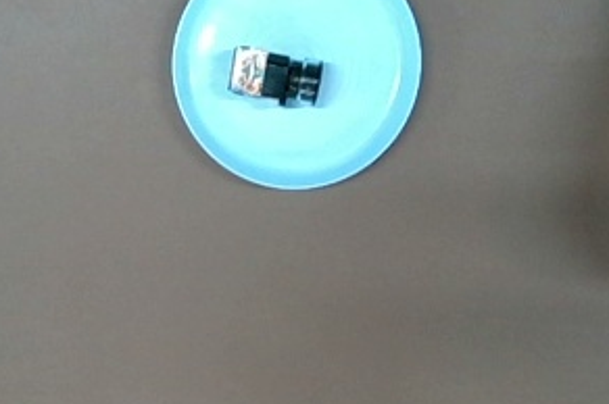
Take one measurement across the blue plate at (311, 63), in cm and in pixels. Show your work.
Actual size ≈ 18.5 cm
Endpoints: (174, 63), (420, 63)
Apparent size = 420 - 174 = 246 px
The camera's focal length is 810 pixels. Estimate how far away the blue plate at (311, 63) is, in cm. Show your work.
Depth = focal length * actual size / apparent size = 810 * 18.5 / 246 = 60.9 cm
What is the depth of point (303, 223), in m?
0.65
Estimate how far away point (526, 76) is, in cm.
61.6
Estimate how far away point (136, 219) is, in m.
0.65
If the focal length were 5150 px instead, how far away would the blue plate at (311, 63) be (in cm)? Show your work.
Depth = focal length * actual size / apparent size = 5150 * 18.5 / 246 = 387.3 cm
